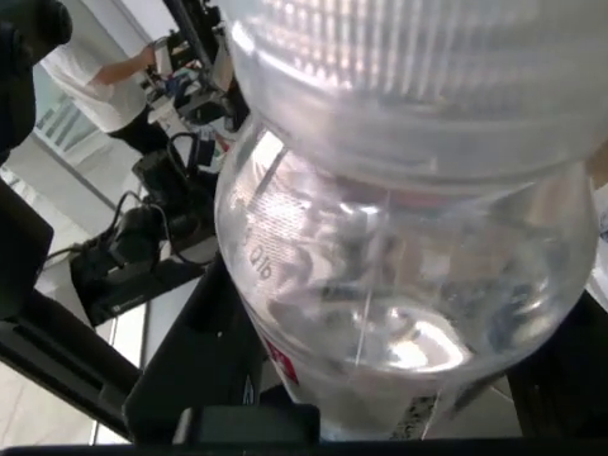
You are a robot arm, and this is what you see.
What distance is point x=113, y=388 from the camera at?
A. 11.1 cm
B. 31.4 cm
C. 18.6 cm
B.
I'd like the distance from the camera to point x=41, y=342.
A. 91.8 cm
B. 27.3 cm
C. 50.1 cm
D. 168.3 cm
B.
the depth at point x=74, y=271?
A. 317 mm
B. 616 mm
B.
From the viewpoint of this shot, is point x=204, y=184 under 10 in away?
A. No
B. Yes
A.
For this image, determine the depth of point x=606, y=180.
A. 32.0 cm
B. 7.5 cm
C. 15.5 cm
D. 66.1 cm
D.
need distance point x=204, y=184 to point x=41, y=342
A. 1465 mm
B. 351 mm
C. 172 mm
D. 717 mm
B.
